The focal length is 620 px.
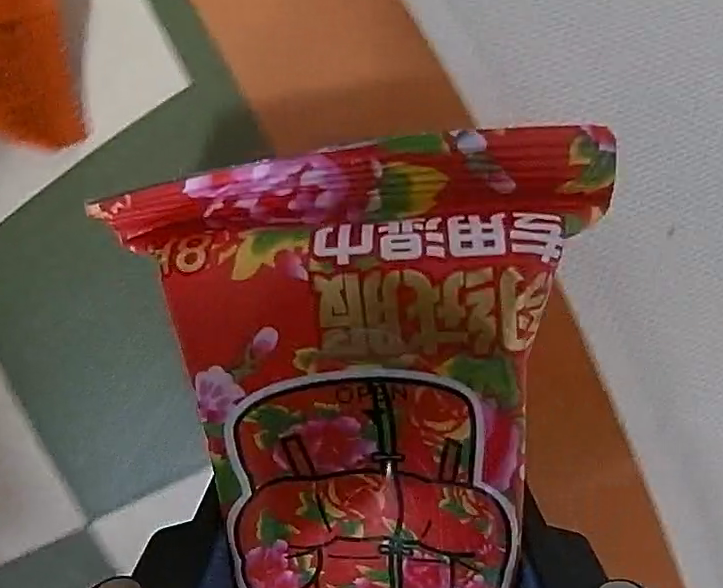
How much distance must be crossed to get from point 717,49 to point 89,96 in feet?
0.43

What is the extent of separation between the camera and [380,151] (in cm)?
8.2

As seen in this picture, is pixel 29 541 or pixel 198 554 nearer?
pixel 198 554

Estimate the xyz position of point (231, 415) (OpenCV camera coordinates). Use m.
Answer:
(-0.019, 0.017, 0.087)

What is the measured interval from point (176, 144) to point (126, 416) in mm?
57

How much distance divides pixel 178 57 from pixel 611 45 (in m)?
0.09

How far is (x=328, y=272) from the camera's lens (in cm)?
8.3

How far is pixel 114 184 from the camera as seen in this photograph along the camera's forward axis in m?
0.12

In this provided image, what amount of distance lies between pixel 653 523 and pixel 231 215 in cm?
10.7

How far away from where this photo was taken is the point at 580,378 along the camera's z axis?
0.12 m

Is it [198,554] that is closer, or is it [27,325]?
[198,554]

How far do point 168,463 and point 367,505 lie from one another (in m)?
0.06

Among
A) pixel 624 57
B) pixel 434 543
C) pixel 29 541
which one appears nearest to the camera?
pixel 434 543

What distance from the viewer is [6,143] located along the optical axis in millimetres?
118

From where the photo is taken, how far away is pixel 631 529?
0.387 feet

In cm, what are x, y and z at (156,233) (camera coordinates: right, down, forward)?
(-3.0, -0.9, 8.8)

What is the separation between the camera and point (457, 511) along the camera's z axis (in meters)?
0.08

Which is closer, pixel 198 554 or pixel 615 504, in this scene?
pixel 198 554

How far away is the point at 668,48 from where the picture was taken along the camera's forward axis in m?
0.11

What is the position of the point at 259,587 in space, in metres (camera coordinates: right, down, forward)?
(-0.016, 0.045, 0.088)

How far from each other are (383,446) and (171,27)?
0.299 ft

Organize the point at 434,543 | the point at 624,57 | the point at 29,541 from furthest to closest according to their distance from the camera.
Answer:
the point at 29,541 → the point at 624,57 → the point at 434,543

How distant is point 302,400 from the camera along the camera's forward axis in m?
0.09
